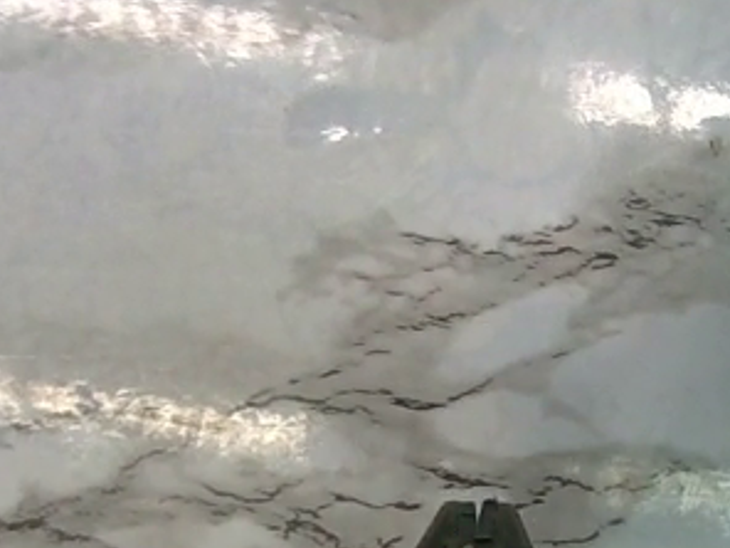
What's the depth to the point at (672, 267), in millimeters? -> 164 millimeters or so.
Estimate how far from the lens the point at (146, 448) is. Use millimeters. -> The depth is 182 millimeters.
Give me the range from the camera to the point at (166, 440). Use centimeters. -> 18.1 centimeters.
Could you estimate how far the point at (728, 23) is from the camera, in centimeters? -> The depth is 15.6 centimeters.
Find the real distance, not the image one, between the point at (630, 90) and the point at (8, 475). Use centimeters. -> Straight line: 13.0 centimeters.
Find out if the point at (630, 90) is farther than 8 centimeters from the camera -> yes
